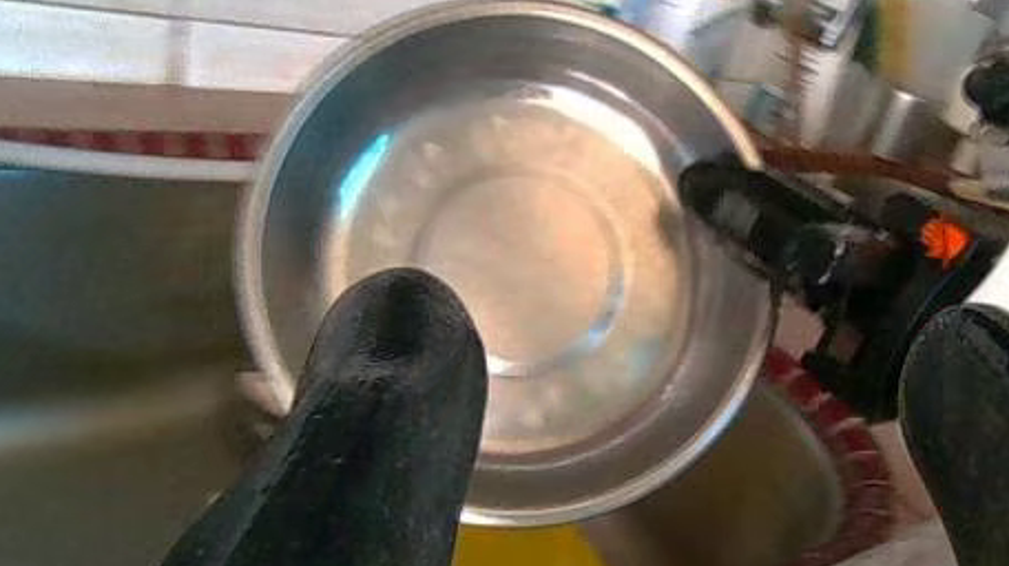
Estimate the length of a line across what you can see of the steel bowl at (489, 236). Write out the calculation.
Physical span ~ 15.7 cm
Edges: (293, 114), (745, 396)
Span in pixels = sqrt((745 - 293)**2 + (396 - 114)**2) = 533 px
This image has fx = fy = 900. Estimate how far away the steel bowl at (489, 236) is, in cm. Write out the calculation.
Distance from the camera = focal length * physical span / span in pixels = 900 * 15.7 / 533 = 26.5 cm
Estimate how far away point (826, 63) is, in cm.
71.4
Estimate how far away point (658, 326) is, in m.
0.293
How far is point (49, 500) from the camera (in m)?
0.411
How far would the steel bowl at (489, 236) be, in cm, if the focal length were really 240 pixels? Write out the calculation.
Distance from the camera = focal length * physical span / span in pixels = 240 * 15.7 / 533 = 7.1 cm
